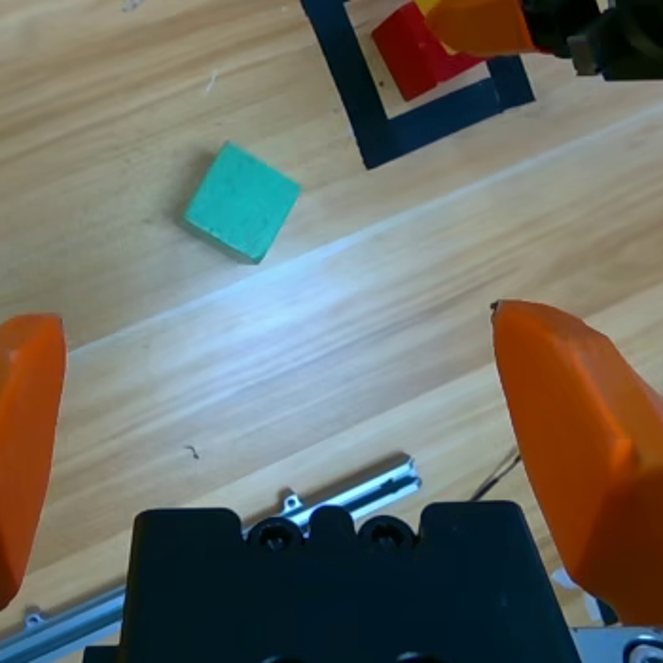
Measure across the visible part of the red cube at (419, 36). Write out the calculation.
Actual size ~ 3.9 cm
Endpoints: (403, 7), (444, 82)
Size in the image = sqrt((444 - 403)**2 + (82 - 7)**2) = 85 px
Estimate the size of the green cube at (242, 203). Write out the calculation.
Actual size ~ 4.1 cm
Endpoints: (217, 245), (265, 166)
Size in the image = sqrt((265 - 217)**2 + (245 - 166)**2) = 92 px
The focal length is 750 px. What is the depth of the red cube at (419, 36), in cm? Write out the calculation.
Distance from the camera = focal length * actual size / size in the image = 750 * 3.9 / 85 = 34.4 cm
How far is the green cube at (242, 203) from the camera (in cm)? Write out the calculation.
Distance from the camera = focal length * actual size / size in the image = 750 * 4.1 / 92 = 33.4 cm
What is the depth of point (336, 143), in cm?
37.7
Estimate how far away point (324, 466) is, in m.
0.380
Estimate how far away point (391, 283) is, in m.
0.384
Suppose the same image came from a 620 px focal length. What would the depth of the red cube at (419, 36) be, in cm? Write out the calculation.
Distance from the camera = focal length * actual size / size in the image = 620 * 3.9 / 85 = 28.4 cm
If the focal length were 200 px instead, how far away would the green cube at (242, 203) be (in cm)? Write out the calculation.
Distance from the camera = focal length * actual size / size in the image = 200 * 4.1 / 92 = 8.9 cm
